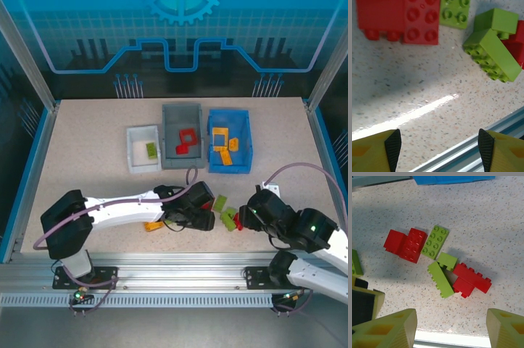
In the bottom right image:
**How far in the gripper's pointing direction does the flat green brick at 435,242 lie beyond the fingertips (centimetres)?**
roughly 19.4 cm

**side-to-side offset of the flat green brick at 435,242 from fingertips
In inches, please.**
left 1.2 in

